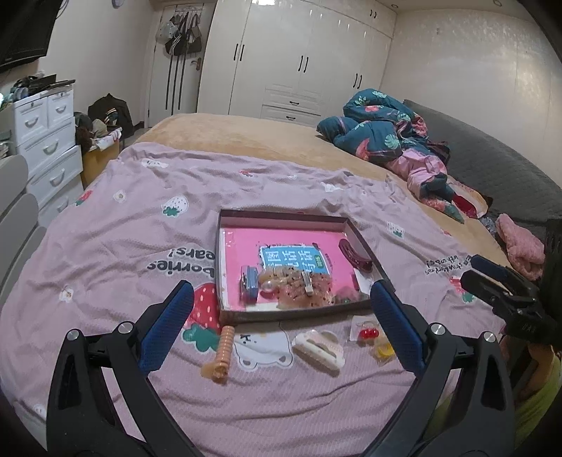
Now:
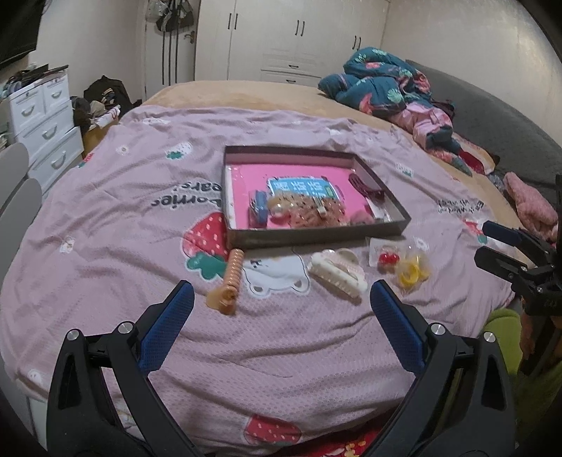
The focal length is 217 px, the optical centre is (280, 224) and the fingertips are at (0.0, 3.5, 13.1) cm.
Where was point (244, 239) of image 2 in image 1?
[235, 317]
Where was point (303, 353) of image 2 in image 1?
[283, 417]
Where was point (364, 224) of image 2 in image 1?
[348, 301]
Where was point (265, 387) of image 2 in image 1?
[250, 443]
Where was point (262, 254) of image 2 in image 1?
[251, 329]
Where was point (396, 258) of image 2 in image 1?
[375, 333]
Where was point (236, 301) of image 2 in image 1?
[227, 373]
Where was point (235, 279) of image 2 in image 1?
[226, 355]
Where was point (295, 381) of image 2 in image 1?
[276, 440]
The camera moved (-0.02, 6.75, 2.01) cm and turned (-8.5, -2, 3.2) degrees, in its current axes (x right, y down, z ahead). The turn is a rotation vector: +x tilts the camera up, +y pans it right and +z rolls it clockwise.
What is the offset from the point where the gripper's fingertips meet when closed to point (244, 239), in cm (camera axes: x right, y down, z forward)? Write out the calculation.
In image 1: (235, 317)
Lens distortion: too large to triangulate
Depth by eye ≈ 26.0 cm
Right of the camera = (x − centre x) × depth / focal length = (244 − 280) × 26.0 / 217 = -4.3 cm
Down from the camera = (y − centre y) × depth / focal length = (239 − 224) × 26.0 / 217 = 1.8 cm
From the fingertips = (right, down, depth) − fingertips = (-4.3, 1.8, 26.0) − (0.0, 3.5, 13.1) = (-4.3, -1.7, 12.9) cm
Would closing now pinch that exact spot? no
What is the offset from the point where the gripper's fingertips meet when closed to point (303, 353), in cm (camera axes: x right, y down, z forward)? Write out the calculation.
In image 1: (283, 417)
Lens distortion: too large to triangulate
Depth by eye ≈ 18.5 cm
Right of the camera ≈ 2.2 cm
Down from the camera ≈ 12.7 cm
From the fingertips = (right, down, depth) − fingertips = (2.2, 12.7, 18.5) − (0.0, 3.5, 13.1) = (2.2, 9.2, 5.4) cm
Would closing now pinch that exact spot? no
